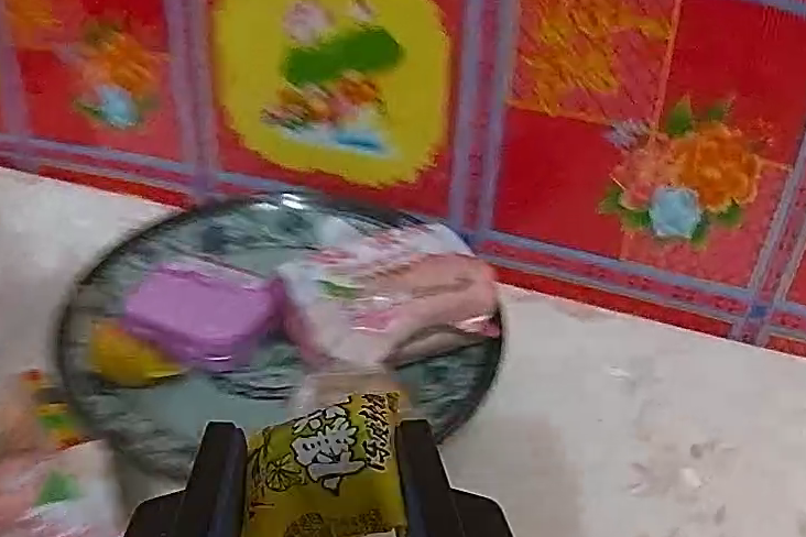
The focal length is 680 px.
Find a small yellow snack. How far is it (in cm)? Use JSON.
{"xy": [121, 360], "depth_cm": 23.6}
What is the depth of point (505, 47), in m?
0.257
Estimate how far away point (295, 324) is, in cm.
24.8
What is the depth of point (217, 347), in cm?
24.5
